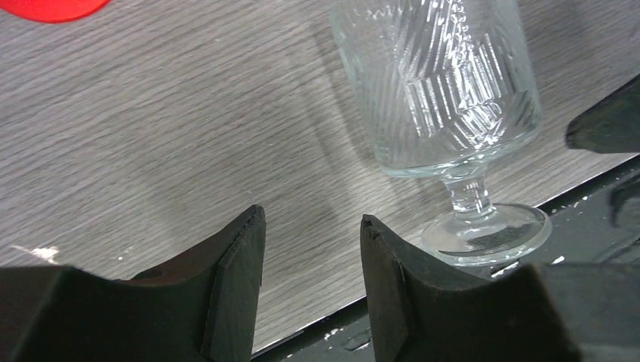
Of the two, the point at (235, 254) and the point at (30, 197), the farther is the point at (30, 197).
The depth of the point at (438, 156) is 4.7 inches.
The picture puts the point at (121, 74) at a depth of 6.0 inches.
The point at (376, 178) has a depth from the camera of 6.9 inches.
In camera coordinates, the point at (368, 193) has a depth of 7.0 inches.
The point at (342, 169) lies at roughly 6.8 inches from the camera.
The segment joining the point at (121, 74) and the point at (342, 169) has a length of 4.6 inches.
